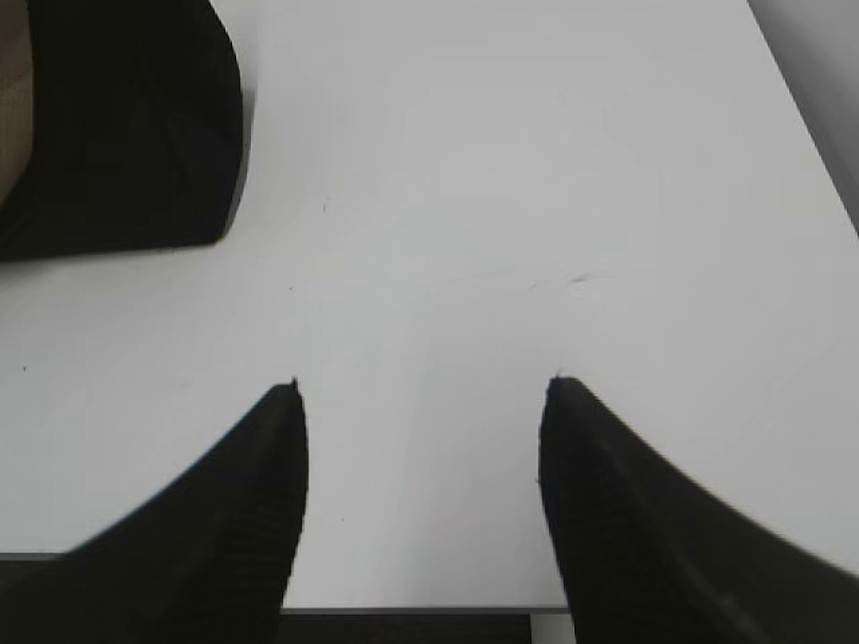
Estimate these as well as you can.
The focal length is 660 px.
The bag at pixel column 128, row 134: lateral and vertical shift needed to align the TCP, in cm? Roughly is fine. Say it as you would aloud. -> Left by fifteen centimetres / up by one centimetre
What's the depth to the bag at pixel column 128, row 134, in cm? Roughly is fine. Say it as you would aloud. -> Thirty-five centimetres
